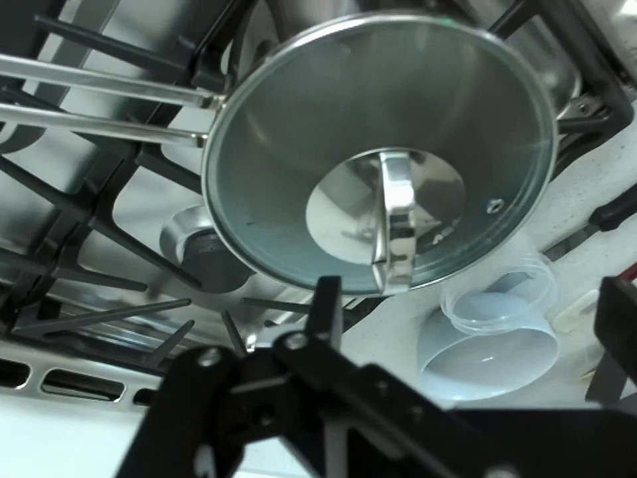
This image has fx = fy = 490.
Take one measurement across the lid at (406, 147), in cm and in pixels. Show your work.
Actual size ~ 17.1 cm
Opposite edges: (203, 185), (553, 120)
Size in the image = sqrt((553 - 203)**2 + (185 - 120)**2) = 356 px
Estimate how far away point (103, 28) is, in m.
0.316
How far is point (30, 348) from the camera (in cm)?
46.5
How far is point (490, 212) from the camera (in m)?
0.272
